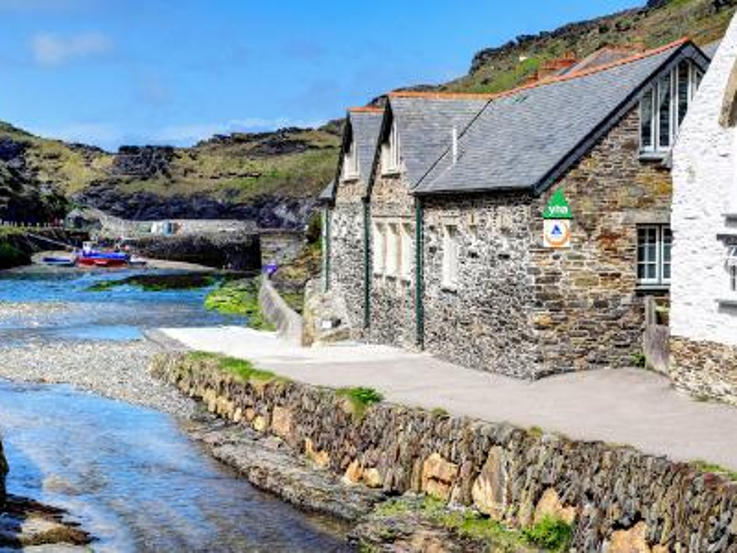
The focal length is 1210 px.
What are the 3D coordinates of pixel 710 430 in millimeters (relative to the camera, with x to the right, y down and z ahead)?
(4751, 2139, 16841)

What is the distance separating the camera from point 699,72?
24907 millimetres

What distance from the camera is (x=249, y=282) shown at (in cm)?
6988

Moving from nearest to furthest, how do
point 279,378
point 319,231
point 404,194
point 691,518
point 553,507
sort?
1. point 691,518
2. point 553,507
3. point 279,378
4. point 404,194
5. point 319,231

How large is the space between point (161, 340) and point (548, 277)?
64.8ft

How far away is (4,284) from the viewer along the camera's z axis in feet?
258

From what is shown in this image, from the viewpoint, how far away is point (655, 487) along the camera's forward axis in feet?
45.5

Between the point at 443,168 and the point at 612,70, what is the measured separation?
16.5 ft

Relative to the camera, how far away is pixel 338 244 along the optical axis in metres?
38.9

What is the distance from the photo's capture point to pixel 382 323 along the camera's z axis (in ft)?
108

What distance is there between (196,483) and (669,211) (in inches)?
424

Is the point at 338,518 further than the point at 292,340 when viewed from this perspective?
No

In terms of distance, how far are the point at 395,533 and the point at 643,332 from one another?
873 centimetres

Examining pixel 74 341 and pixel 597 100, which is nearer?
pixel 597 100

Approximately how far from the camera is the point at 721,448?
15346mm

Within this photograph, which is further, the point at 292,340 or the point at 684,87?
the point at 292,340

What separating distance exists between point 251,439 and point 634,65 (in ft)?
36.7

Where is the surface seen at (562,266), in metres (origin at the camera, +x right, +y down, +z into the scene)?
(3.79, -0.20, 23.60)

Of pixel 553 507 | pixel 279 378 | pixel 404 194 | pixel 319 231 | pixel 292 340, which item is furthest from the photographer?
pixel 319 231

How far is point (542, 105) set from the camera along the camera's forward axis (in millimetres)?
28022

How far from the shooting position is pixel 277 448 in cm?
2345

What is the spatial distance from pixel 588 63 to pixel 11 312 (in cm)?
3211

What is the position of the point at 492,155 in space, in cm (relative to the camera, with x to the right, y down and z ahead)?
(282, -273, 2740)
